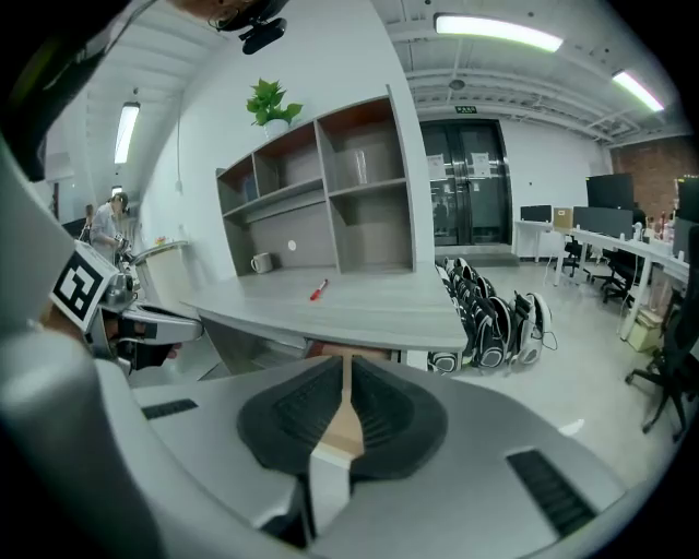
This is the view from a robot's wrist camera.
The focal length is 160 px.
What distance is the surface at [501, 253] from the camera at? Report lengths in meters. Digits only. 2.396
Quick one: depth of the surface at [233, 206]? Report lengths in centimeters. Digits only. 73.9
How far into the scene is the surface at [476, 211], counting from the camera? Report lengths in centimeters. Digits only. 246.7
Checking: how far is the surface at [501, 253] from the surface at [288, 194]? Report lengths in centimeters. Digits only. 356.1
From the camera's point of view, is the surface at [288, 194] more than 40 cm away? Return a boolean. True
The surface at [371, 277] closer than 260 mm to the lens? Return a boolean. False
